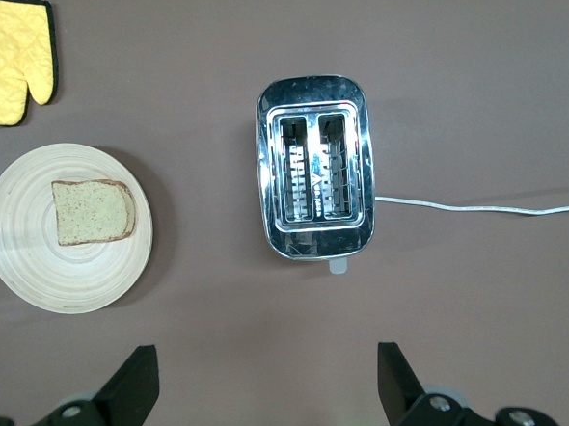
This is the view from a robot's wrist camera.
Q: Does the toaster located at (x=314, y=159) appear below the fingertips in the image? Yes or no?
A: No.
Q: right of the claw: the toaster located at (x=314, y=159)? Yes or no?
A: Yes.
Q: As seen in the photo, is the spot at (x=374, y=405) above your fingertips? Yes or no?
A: No.
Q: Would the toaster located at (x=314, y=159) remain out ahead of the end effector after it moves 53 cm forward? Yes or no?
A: No.
